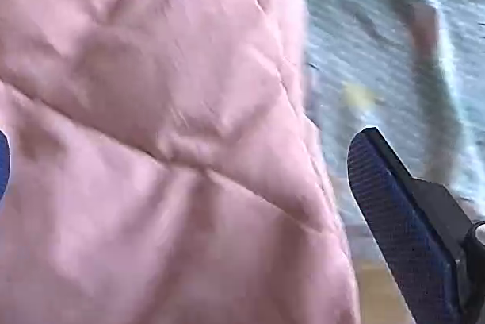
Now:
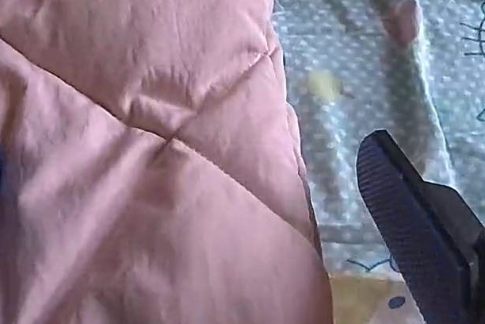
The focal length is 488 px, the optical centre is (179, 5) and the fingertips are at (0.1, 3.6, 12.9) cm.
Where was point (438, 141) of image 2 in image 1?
[465, 137]
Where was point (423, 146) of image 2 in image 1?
[453, 143]
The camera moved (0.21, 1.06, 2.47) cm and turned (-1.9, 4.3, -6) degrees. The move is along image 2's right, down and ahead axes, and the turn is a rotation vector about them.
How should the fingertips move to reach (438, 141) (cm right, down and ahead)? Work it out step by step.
Match in image 1: (465, 137)
Lens distortion: too large to triangulate
Depth by eye ≈ 18.3 cm
Right of the camera ≈ 11.2 cm
Down from the camera ≈ 5.9 cm
From the fingertips = (right, down, depth) - fingertips = (11.2, 5.9, 18.3) - (0.1, 3.6, 12.9) = (11.1, 2.3, 5.4) cm
Is that point where the fingertips would close? no
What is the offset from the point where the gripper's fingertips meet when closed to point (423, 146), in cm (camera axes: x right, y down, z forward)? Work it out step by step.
Match in image 1: (453, 143)
Lens distortion: too large to triangulate
Depth by eye ≈ 18.5 cm
Right of the camera ≈ 10.5 cm
Down from the camera ≈ 6.1 cm
From the fingertips = (right, down, depth) - fingertips = (10.5, 6.1, 18.5) - (0.1, 3.6, 12.9) = (10.4, 2.5, 5.6) cm
Is that point where the fingertips would close? no
